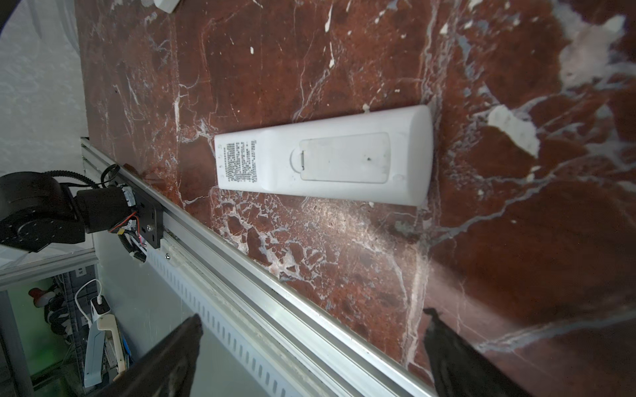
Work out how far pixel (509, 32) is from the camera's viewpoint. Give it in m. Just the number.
0.101
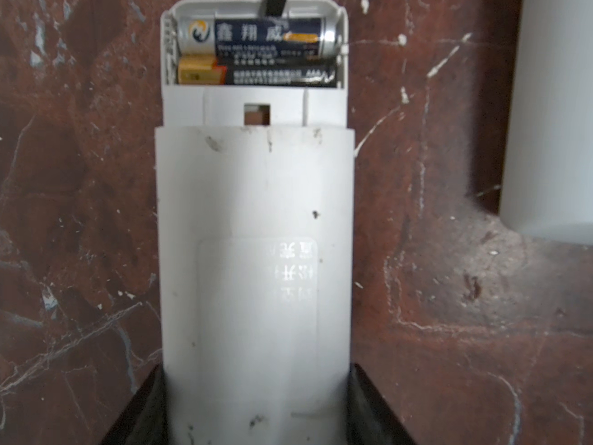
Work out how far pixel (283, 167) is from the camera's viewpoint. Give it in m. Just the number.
0.078
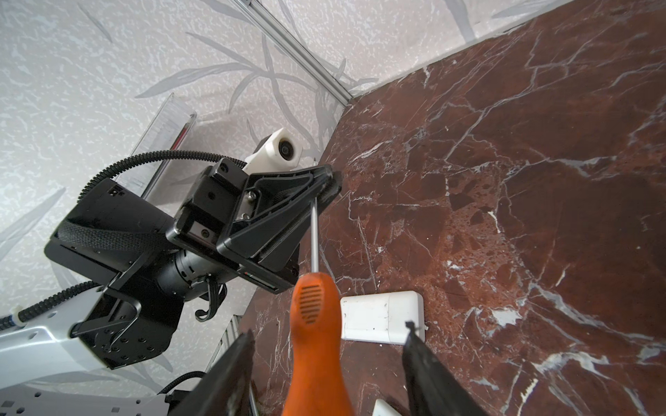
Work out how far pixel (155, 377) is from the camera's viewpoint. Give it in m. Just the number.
0.642
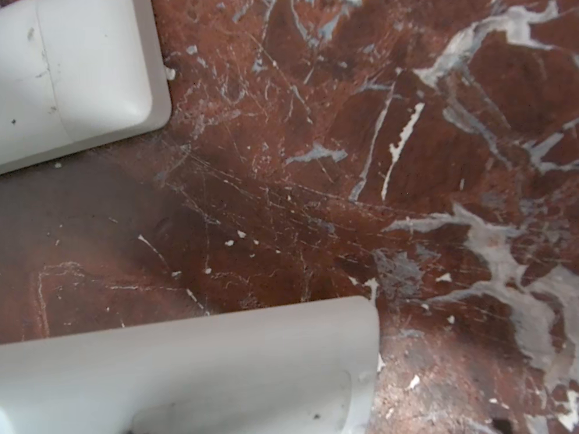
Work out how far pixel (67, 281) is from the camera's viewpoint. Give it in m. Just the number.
0.181
